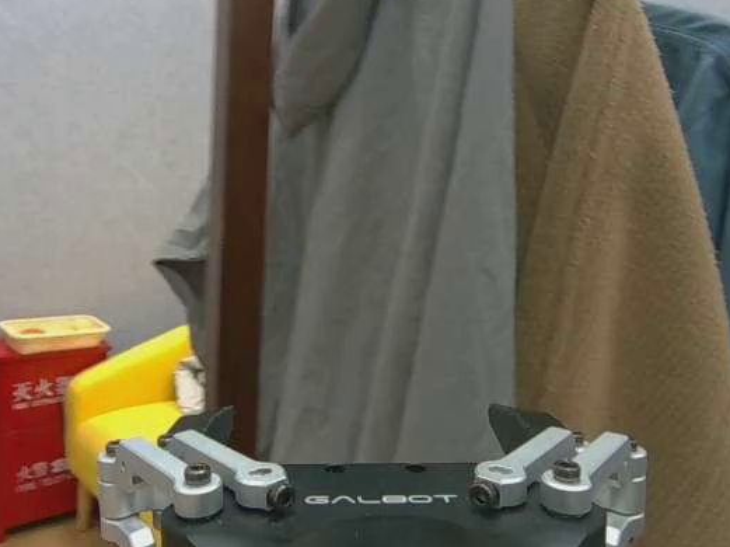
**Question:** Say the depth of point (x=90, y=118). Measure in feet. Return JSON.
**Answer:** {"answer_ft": 6}

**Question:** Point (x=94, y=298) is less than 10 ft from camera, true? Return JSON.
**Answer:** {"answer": true}

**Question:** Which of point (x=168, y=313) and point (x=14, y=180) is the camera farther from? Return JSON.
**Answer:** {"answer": "point (x=168, y=313)"}

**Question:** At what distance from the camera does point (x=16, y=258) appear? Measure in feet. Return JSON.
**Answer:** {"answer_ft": 5}

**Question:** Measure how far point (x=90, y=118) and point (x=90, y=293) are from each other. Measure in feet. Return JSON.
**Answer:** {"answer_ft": 2}

